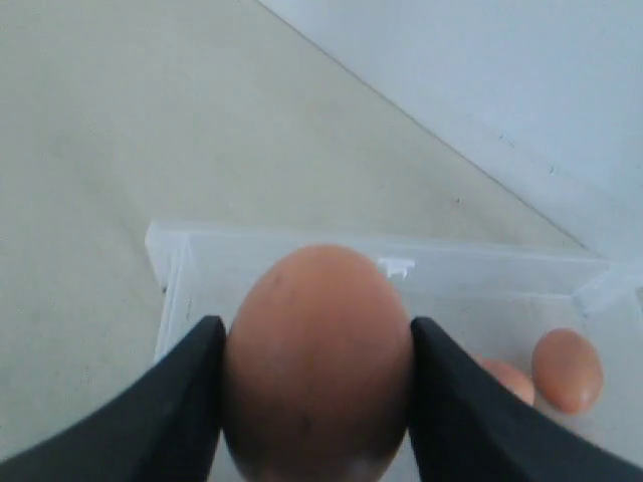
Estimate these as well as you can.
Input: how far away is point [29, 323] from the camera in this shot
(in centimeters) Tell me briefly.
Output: The z-distance from the camera to point [29, 323] is 34.3 cm.
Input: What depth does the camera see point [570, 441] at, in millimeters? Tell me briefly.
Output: The range from the camera to point [570, 441] is 70 mm.
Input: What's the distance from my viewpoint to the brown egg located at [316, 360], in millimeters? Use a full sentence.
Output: In this image, the depth of the brown egg located at [316, 360] is roughly 85 mm.
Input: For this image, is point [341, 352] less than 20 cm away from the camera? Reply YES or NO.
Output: YES
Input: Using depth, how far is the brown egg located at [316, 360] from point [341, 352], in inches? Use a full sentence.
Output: The segment joining the brown egg located at [316, 360] and point [341, 352] has a length of 0.2 in.
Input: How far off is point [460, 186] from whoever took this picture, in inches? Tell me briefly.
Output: Point [460, 186] sits 18.6 in from the camera.
